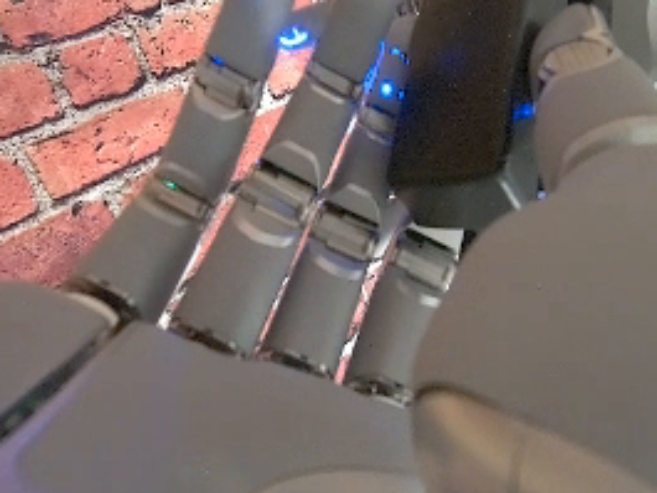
Question: Which one is more in the foreground, the spot at pixel (97, 85) or the spot at pixel (375, 231)? Tell me briefly.
Answer: The closer one is the spot at pixel (375, 231).

Question: what depth is the spot at pixel (100, 38) at
Report lengths in mm. Tell me briefly.
Answer: The depth is 577 mm.

Question: Tell me how much more distant the spot at pixel (55, 246) is than the spot at pixel (276, 281). Report lengths in mm. Tell me briefly.
Answer: Depth difference is 427 mm.

Question: Estimate, in the real 3D scene, the distance from the spot at pixel (276, 281) to the spot at pixel (397, 360). Report lengths in mm. Tell me briefly.
Answer: Straight line: 32 mm.

Question: depth of the spot at pixel (397, 360)
Report lengths in mm. Tell me briefly.
Answer: 121 mm, roughly.

Question: How far into the scene is the spot at pixel (497, 196), counting from the camera? Report lengths in mm. Tell me briefly.
Answer: 111 mm, roughly.

